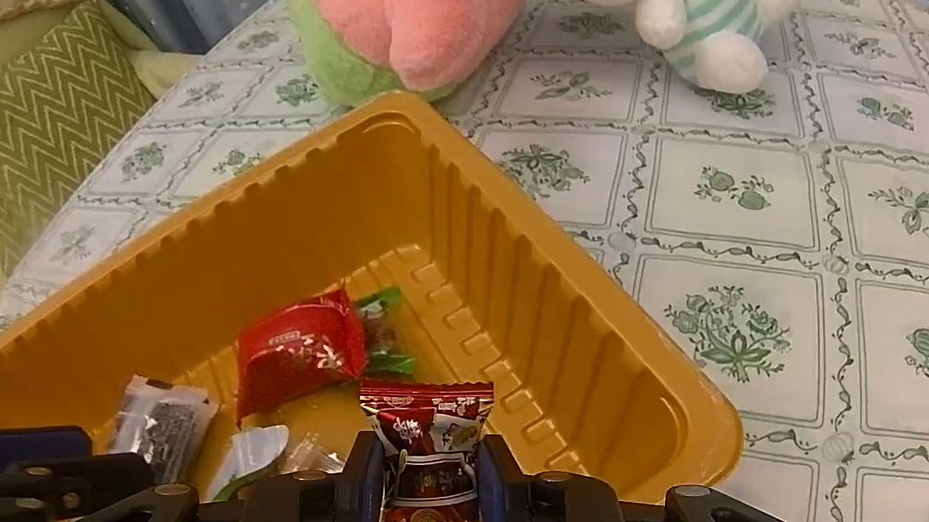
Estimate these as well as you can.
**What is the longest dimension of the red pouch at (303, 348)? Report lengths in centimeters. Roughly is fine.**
5 centimeters

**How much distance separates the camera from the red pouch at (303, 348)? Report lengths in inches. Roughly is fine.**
10 inches

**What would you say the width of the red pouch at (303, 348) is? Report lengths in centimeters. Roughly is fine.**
4 centimeters

